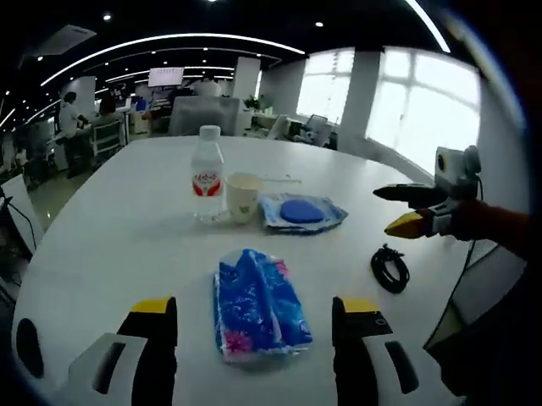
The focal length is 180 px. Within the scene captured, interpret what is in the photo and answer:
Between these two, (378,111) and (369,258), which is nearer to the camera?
(369,258)

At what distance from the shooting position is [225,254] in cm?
27.0

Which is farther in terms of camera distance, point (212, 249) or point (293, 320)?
point (212, 249)

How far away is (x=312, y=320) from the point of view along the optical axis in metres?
0.20

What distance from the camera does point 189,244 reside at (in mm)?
274

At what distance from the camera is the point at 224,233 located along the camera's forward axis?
30.5 centimetres

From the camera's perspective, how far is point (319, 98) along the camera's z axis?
10.538 feet

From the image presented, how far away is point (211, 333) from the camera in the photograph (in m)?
0.17

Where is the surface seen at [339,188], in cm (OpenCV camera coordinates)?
(22.5, -6.9, 49.2)

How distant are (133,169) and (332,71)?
3.97 m

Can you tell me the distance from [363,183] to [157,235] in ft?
2.05

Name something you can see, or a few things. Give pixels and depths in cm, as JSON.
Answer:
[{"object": "white bench", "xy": [118, 227], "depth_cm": 27.3}, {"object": "blue plastic tissue pack", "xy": [257, 303], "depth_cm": 18.3}]

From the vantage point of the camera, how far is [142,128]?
270.8 cm

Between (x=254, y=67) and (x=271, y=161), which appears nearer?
(x=271, y=161)

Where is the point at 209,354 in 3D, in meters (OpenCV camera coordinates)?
(-0.060, 0.162, 0.148)

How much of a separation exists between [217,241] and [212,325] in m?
0.14

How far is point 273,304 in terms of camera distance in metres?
0.17

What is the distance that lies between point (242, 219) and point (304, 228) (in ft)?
0.38
